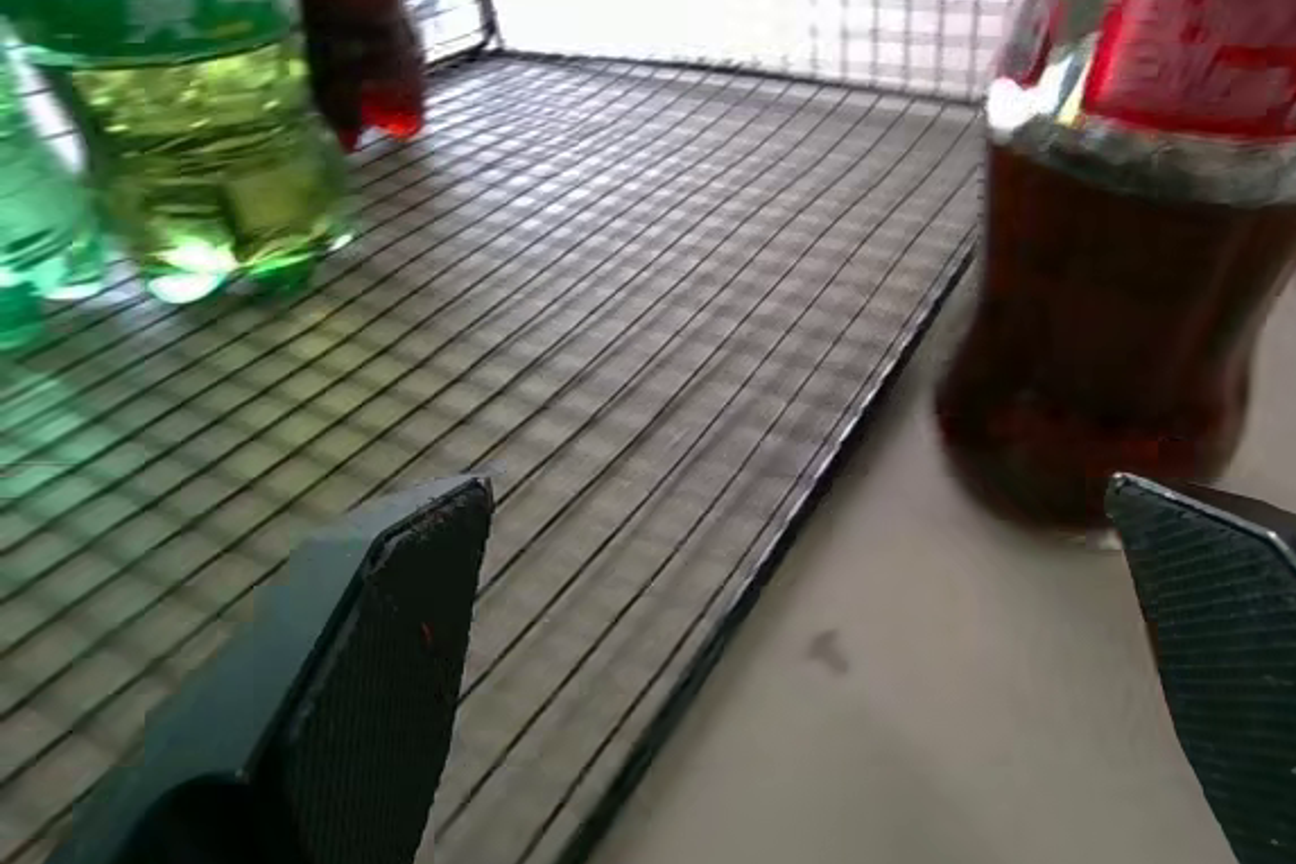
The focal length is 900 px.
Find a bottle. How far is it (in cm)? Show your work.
Pixel: (152, 10)
Opposite edges: (72, 115), (299, 52)
Size in pixels = √((299 - 72)² + (115 - 52)²) = 236 px
Real size ≈ 5.2 cm
Distance = focal length × real size / size in pixels = 900 × 5.2 / 236 = 19.8 cm
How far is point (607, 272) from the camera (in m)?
0.24
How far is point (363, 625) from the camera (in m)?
0.07
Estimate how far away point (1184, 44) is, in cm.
12.0
